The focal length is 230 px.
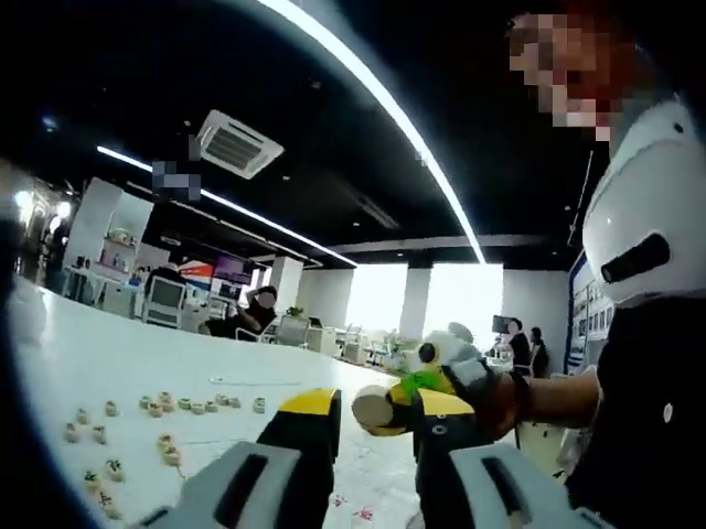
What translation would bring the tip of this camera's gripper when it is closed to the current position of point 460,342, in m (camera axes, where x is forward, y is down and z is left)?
(0.108, 0.010, -0.100)

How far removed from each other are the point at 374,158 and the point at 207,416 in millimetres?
2632

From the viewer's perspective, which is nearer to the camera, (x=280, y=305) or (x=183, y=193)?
(x=183, y=193)

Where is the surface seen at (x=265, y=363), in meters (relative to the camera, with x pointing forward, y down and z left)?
(0.731, 0.273, 0.371)

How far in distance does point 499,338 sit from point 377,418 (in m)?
4.483

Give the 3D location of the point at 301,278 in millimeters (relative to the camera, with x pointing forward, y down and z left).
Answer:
(6655, -223, 2021)

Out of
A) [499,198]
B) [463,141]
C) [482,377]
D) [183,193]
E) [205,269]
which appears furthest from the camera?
[205,269]

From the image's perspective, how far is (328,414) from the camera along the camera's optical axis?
81mm

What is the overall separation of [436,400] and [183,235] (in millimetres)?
6579

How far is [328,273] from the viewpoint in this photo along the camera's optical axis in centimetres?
636.3

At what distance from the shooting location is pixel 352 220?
12.940 feet

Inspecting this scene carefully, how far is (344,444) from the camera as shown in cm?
31.1

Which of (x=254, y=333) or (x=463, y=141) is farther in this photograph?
(x=254, y=333)

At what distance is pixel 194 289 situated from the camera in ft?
13.647

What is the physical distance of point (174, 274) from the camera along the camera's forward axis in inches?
74.12

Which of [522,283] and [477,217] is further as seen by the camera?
[522,283]

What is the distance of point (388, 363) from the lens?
15.200ft

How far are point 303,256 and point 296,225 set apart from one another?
1.700 m

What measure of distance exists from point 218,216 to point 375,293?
4121 millimetres

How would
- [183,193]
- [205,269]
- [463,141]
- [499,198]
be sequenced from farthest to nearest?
[205,269], [183,193], [499,198], [463,141]

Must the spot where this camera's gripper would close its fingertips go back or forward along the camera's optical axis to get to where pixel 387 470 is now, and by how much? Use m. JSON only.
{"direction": "forward", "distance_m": 0.124}

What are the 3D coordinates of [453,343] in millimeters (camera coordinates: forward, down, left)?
(236, 62, -91)

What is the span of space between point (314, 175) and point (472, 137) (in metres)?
1.954

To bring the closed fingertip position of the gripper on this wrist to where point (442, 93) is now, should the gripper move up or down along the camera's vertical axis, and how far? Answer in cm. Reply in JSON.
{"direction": "up", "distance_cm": 154.6}

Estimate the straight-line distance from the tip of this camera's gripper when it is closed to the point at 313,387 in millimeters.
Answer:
550

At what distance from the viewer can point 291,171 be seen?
2.608 meters

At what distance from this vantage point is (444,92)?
1260 millimetres
